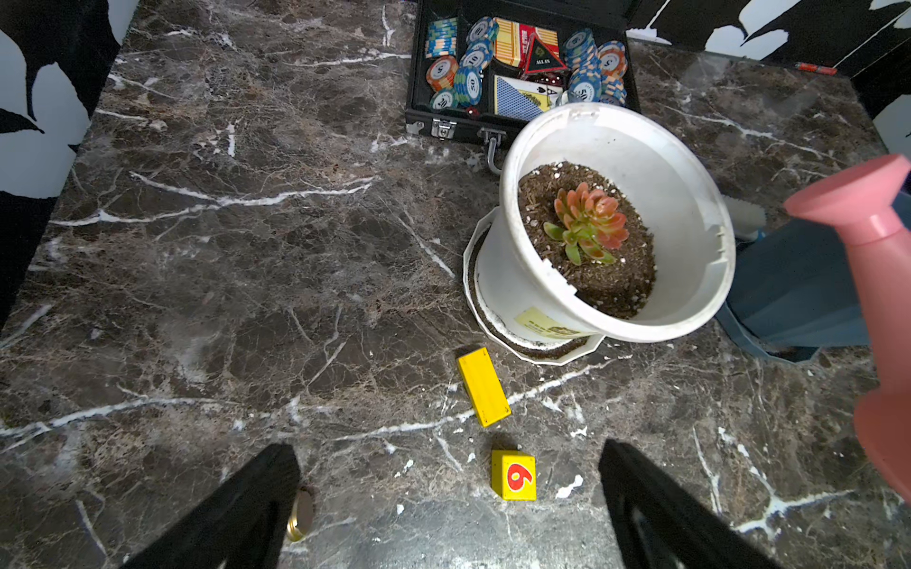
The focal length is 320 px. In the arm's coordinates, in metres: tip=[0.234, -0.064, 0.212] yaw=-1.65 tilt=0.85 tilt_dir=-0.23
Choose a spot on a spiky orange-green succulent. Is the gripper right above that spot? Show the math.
Spiky orange-green succulent: pixel (589, 224)
Where the gripper would land: (408, 424)
Error right in the picture ≈ 0.123 m
Error up in the picture ≈ 0.134 m
Picture right, in the arm's axes = (cos(yaw), sin(yaw)) = (cos(-1.65), sin(-1.65)) = (-0.079, -0.997)
Picture up, in the arm's axes = (-sin(yaw), cos(yaw)) = (0.997, -0.079)
Move = error right × picture right + error up × picture up = 0.123 × (-0.079, -0.997) + 0.134 × (0.997, -0.079) = (0.124, -0.133) m
Goal = tip + move = (0.234, -0.064) + (0.124, -0.133) = (0.358, -0.197) m
Distance to move = √(0.124² + (-0.133)²) = 0.182 m
Lined up (within 0.02 m)? 0.182 ≥ 0.02, so no
